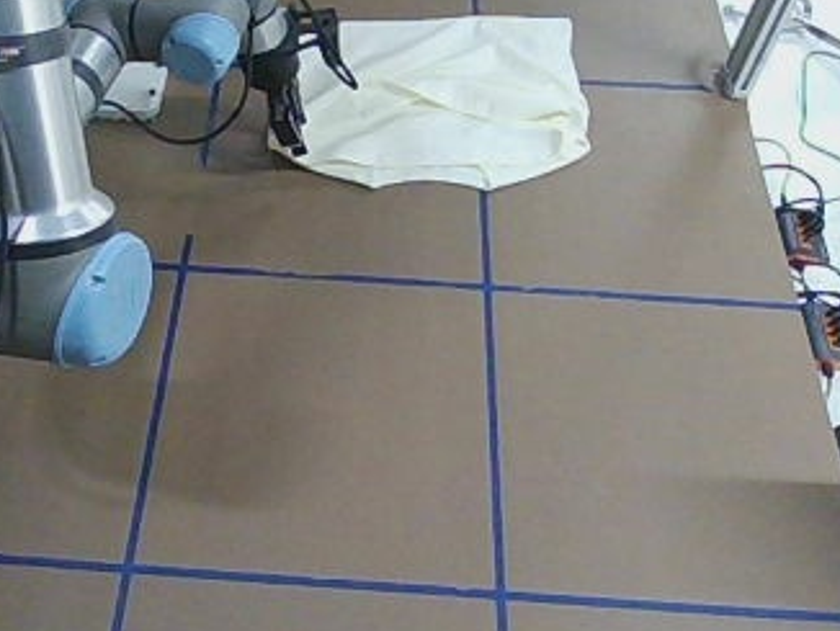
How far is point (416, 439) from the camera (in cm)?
111.1
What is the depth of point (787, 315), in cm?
121.4
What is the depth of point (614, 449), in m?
1.11
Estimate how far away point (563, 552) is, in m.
1.03
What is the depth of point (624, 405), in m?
1.14
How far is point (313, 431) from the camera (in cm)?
111.6
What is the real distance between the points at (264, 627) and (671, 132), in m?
0.93
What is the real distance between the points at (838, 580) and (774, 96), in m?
0.89
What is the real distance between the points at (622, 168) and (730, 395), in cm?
37.7
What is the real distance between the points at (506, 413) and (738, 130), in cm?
62.0
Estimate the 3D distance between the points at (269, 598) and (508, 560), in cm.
26.2
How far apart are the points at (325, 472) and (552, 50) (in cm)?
78.2
